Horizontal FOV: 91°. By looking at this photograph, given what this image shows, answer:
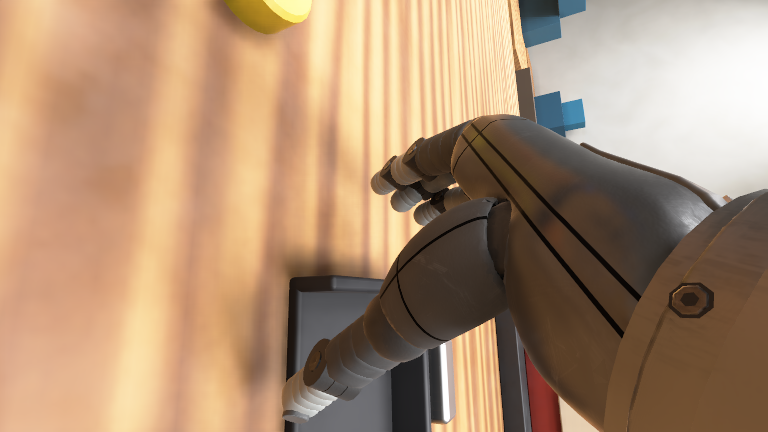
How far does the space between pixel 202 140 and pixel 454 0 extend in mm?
464

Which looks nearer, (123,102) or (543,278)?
(543,278)

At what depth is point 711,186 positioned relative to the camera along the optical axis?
106.69 inches

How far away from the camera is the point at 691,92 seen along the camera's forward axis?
2871 mm

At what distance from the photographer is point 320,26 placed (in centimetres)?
19.3

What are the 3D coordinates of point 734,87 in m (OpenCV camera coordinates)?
(2.539, -0.931, 2.755)

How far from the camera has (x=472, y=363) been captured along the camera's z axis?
0.363m

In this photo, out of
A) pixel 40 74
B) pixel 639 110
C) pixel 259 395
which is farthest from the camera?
pixel 639 110

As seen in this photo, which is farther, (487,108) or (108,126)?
(487,108)

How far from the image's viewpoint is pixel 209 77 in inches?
5.00

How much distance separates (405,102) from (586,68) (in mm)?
3622

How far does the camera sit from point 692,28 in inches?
115.97

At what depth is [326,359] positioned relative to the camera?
10.7 centimetres

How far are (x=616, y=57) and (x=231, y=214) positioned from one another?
3853 mm

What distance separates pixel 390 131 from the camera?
0.255 m

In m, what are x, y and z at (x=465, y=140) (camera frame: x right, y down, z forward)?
(0.023, -0.021, 0.108)

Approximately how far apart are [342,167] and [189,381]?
118 millimetres

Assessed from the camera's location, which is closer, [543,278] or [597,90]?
[543,278]

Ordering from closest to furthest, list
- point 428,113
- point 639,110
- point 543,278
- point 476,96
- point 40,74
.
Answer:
point 543,278 < point 40,74 < point 428,113 < point 476,96 < point 639,110

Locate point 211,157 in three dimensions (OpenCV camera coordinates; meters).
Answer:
(-0.056, -0.019, 0.124)

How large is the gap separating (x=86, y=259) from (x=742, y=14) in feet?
13.565

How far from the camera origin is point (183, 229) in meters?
0.112
